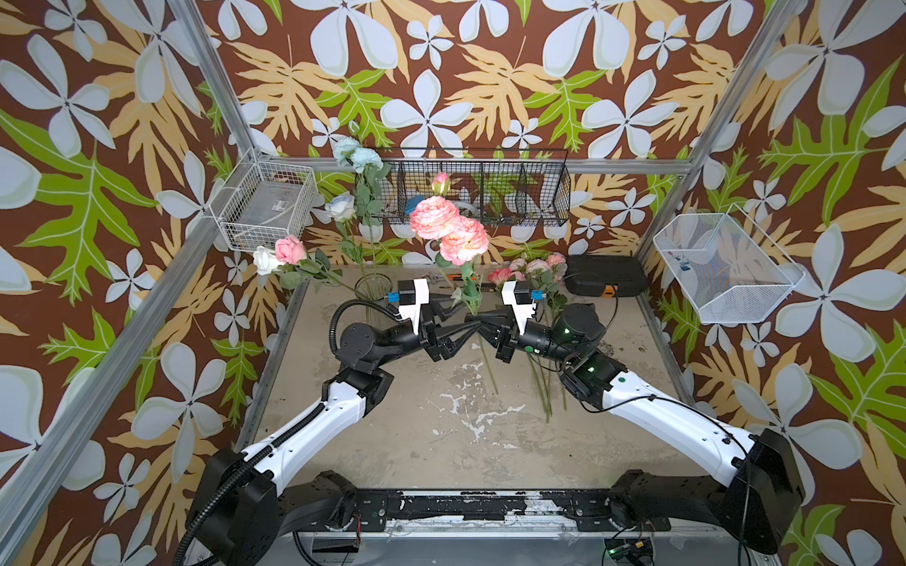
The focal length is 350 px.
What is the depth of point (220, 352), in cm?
81.6
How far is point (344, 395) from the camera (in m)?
0.553
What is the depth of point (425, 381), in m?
0.968
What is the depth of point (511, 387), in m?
0.945
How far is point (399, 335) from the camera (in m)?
0.591
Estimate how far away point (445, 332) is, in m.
0.554
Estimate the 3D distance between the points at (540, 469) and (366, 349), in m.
0.554
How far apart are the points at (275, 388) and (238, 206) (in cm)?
48.4
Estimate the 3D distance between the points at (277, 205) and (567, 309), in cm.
75.1
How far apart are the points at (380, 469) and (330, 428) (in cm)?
37.2
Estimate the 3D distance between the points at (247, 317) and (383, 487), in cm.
57.1
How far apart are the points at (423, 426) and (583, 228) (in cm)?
81.0
